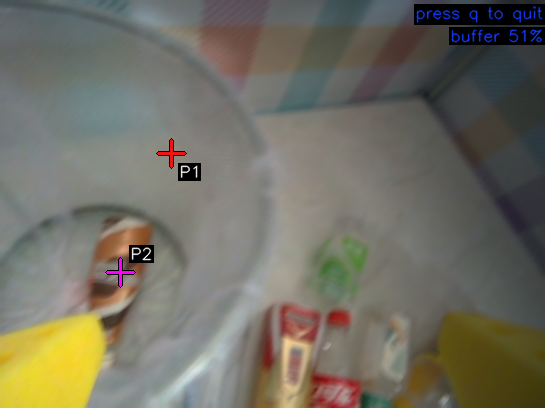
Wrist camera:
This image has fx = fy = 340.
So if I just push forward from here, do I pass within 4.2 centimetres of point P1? Nope.
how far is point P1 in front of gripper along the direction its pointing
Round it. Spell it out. Twenty-three centimetres.
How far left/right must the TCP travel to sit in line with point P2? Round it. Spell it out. Left by sixteen centimetres.
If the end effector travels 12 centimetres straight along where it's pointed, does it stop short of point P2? Yep.
